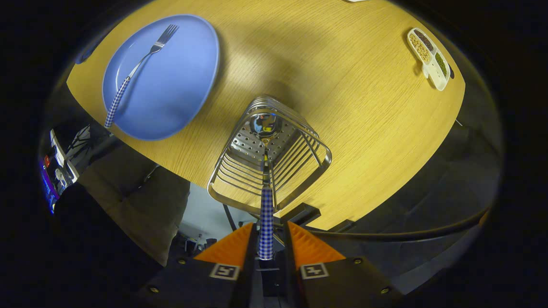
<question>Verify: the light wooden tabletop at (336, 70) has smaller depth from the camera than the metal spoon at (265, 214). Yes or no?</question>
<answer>no</answer>
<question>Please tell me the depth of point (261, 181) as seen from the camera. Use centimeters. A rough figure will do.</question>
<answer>around 27 cm</answer>
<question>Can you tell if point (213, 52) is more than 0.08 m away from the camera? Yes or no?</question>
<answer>yes</answer>
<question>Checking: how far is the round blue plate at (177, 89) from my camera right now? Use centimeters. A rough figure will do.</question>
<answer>around 16 cm</answer>
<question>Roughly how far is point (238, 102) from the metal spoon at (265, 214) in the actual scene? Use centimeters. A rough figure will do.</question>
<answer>around 16 cm</answer>
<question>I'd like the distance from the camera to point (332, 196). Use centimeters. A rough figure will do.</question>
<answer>around 30 cm</answer>
